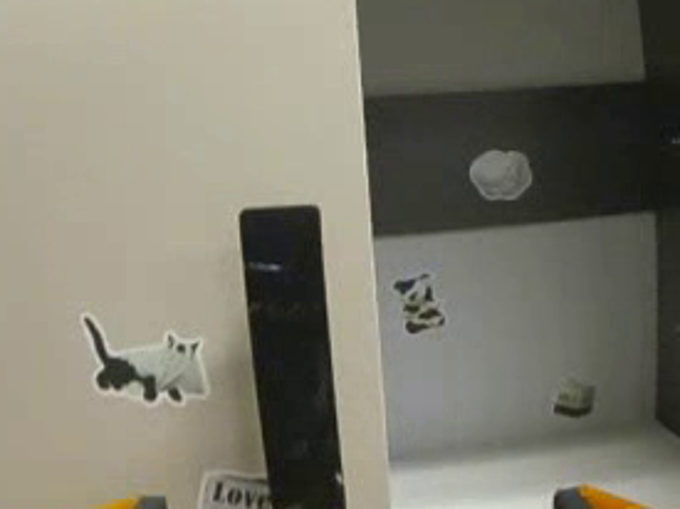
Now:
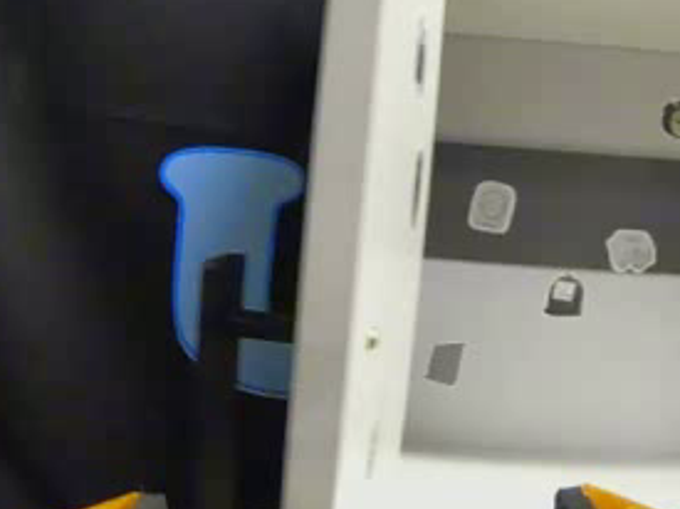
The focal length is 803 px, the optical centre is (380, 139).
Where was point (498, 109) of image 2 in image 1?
hidden
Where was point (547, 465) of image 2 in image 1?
hidden
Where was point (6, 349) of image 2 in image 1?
out of view
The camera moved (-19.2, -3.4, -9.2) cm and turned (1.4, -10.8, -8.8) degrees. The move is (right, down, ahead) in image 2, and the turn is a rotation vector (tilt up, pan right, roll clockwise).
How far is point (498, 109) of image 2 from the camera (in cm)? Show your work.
Same point in image 1: hidden, so can't triangulate
Depth ≈ 74.6 cm
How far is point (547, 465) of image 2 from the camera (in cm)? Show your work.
Same point in image 1: hidden, so can't triangulate
Depth ≈ 70.0 cm
